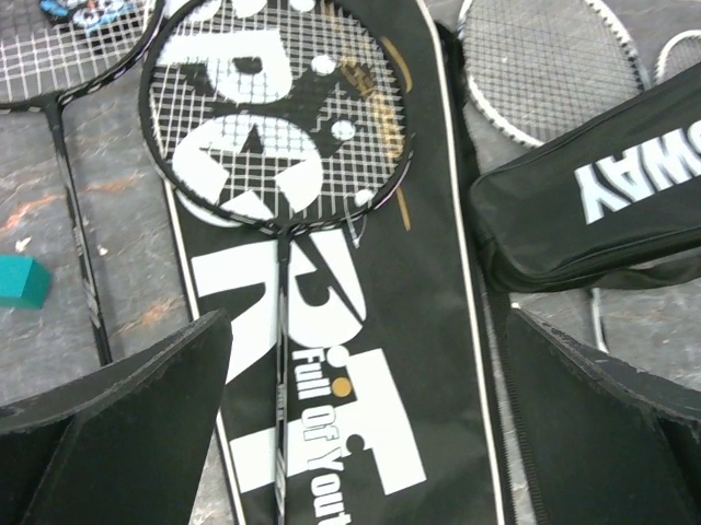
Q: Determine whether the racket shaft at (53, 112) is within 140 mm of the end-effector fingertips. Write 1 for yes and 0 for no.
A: 0
